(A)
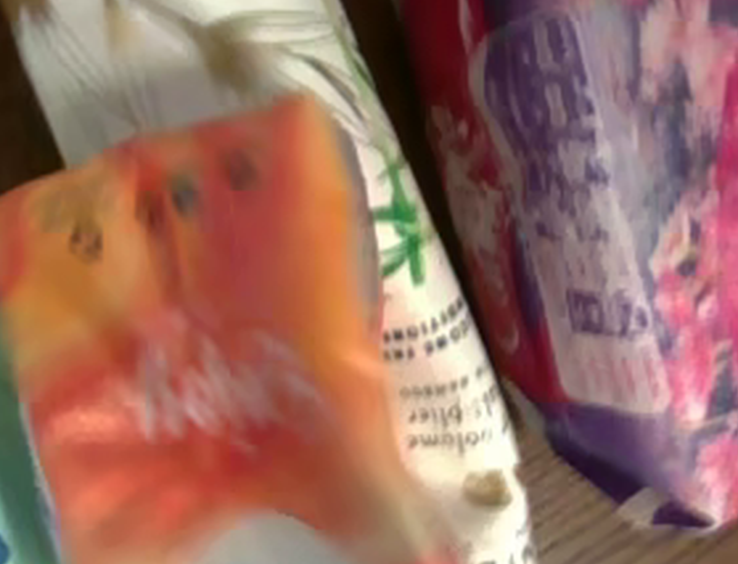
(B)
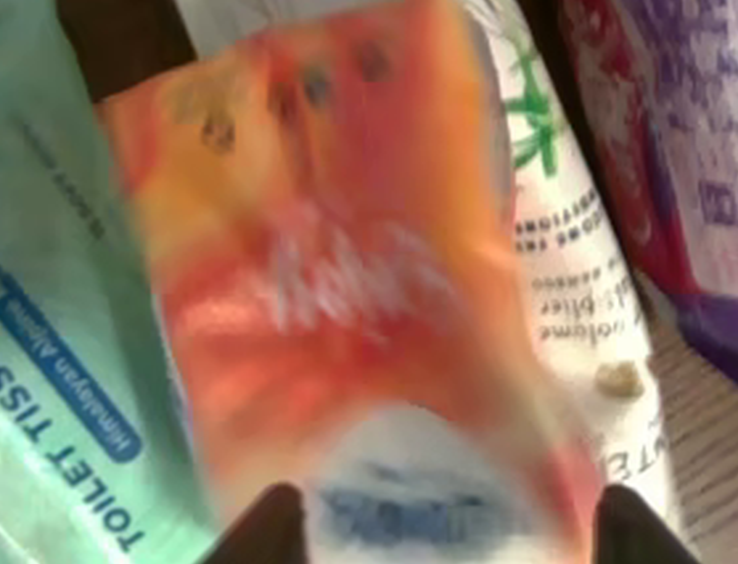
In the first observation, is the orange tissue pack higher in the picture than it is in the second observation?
no
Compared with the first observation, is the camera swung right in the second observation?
no
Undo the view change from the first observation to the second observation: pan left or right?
right
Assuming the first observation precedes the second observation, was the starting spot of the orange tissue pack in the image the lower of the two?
yes
